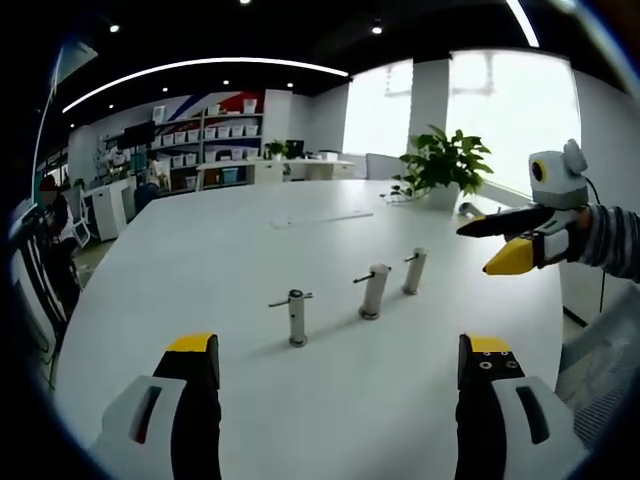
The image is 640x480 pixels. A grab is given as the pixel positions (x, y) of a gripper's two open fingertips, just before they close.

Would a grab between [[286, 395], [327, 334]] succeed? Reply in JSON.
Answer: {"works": false, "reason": "misses"}

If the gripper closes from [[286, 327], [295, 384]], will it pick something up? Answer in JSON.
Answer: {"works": false, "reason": "finger_hits_object"}

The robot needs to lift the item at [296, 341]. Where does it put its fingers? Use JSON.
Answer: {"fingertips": [[260, 327], [323, 313]]}

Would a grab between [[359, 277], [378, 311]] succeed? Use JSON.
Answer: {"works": true}

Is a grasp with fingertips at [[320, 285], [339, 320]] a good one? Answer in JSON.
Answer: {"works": false, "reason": "misses"}

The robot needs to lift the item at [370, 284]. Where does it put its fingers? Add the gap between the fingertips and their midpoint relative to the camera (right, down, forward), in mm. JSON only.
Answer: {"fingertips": [[331, 297], [398, 289]], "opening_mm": 78, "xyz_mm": [35, 52, 220]}

